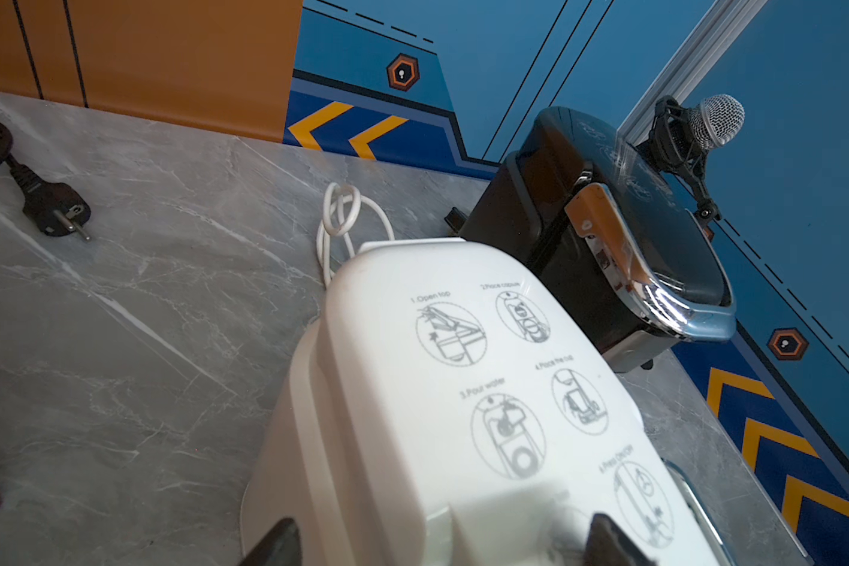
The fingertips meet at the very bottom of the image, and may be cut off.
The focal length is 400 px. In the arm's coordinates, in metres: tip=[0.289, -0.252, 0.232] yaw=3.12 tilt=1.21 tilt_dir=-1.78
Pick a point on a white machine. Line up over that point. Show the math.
White machine: at (455, 434)
Going straight down, the gripper lands at: (445, 537)
Gap right in the picture ≈ 0.001 m
Gap up in the picture ≈ 0.022 m
Picture right, in the arm's axes = (cos(yaw), sin(yaw)) = (cos(3.12), sin(3.12)) = (-1.000, 0.022)
Picture up, in the arm's axes = (-sin(yaw), cos(yaw)) = (-0.022, -1.000)
Move = gap right × picture right + gap up × picture up = 0.001 × (-1.000, 0.022) + 0.022 × (-0.022, -1.000) = (-0.001, -0.022) m
New position = tip + move = (0.289, -0.252) + (-0.001, -0.022) = (0.288, -0.274) m
Length of the move = √((-0.001)² + (-0.022)²) = 0.022 m
Already lined up (within 0.02 m)? 0.022 ≥ 0.02, so no
